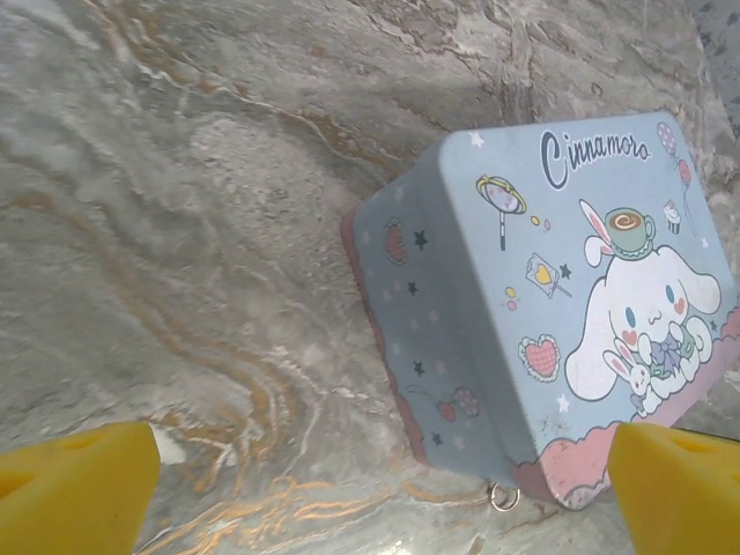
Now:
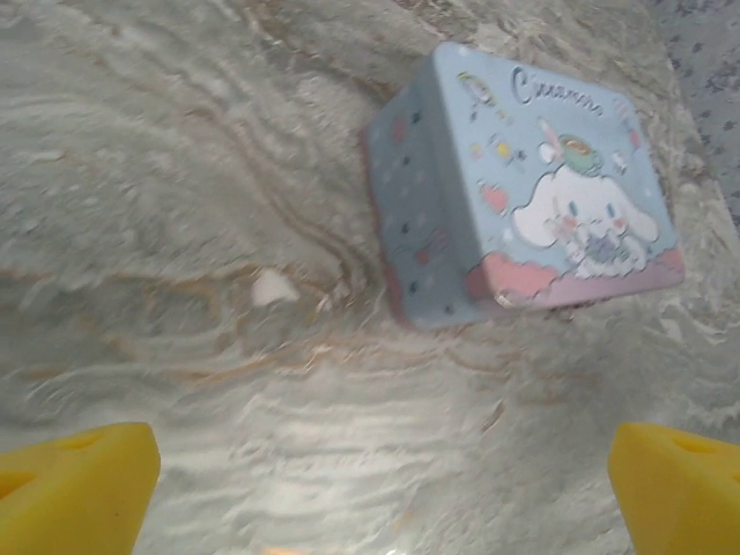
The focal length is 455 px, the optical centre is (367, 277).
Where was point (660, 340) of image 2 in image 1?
hidden
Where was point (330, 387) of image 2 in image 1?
out of view
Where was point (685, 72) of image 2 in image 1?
[715, 49]
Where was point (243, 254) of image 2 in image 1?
[97, 411]
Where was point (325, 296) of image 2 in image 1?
[227, 447]
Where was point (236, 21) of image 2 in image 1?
[93, 50]
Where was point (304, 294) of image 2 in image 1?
[194, 451]
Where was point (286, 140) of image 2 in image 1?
[172, 223]
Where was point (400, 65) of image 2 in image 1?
[348, 86]
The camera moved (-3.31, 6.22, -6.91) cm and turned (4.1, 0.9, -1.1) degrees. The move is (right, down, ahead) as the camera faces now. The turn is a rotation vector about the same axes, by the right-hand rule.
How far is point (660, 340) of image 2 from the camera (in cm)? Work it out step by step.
Same point in image 1: hidden, so can't triangulate
Estimated depth ≈ 39.1 cm
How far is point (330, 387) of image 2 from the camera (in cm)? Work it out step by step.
Same point in image 1: out of view, so can't triangulate
Estimated depth ≈ 21.8 cm
